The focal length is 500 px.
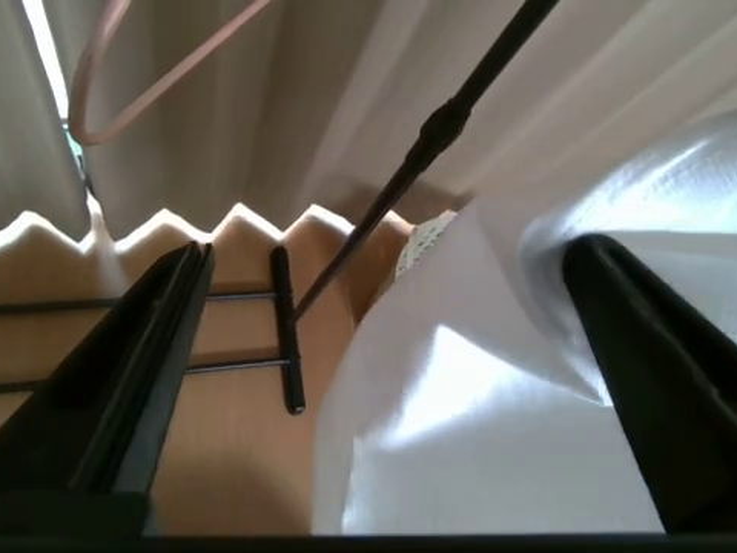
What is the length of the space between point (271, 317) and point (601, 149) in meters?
0.911

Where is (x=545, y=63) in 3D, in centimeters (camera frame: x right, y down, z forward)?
(31.8, -38.3, 90.7)

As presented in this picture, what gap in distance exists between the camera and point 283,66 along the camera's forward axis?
823 millimetres

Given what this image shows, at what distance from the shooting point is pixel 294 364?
120.8 centimetres

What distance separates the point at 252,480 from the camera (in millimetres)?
1087

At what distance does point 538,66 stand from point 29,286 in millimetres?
1147

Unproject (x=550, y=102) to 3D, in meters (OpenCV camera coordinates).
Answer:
(0.366, -0.352, 1.018)

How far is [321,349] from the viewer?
4.157 ft

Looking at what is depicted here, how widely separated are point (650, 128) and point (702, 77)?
0.551 ft

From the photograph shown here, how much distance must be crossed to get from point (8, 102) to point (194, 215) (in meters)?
0.479

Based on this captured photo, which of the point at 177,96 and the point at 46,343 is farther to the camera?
the point at 46,343

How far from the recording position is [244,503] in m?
1.060

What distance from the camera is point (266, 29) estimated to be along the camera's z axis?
74.8 centimetres

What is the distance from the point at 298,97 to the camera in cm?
89.0

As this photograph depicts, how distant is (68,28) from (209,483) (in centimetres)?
88.0

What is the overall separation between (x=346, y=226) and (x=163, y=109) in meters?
0.641

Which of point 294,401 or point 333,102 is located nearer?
point 333,102

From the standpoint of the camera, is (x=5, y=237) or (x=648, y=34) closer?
(x=648, y=34)

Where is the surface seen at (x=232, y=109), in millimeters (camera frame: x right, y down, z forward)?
(-247, -303, 896)

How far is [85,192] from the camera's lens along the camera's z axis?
1064 mm

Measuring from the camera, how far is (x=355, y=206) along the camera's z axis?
132.7 centimetres
